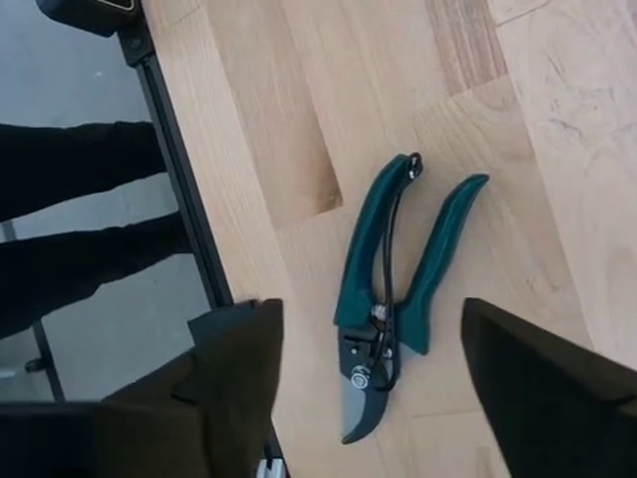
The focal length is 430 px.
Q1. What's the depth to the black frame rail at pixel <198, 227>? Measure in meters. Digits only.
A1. 0.277

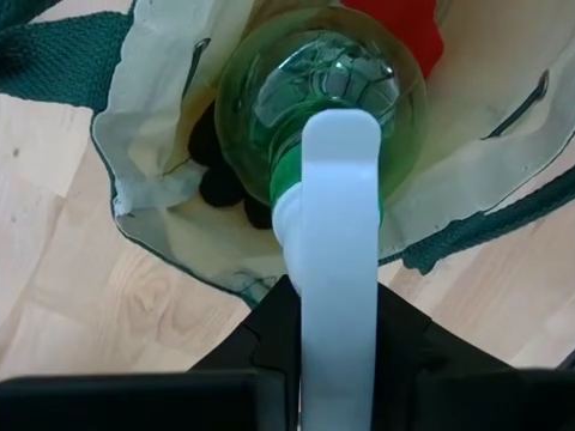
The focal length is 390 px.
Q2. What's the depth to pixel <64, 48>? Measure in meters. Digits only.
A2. 0.102

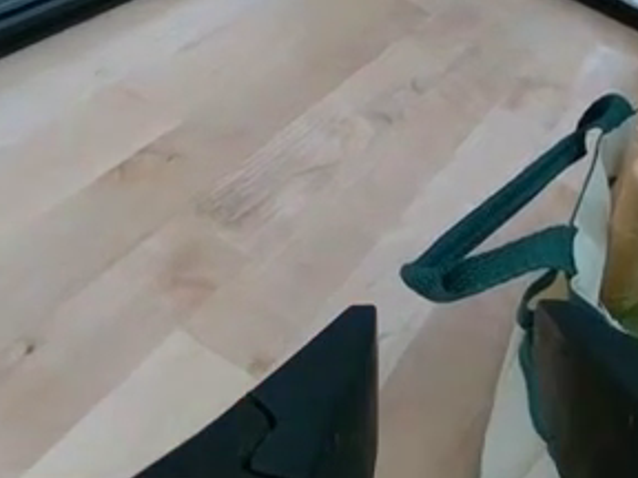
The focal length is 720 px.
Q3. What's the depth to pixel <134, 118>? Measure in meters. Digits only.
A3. 0.435

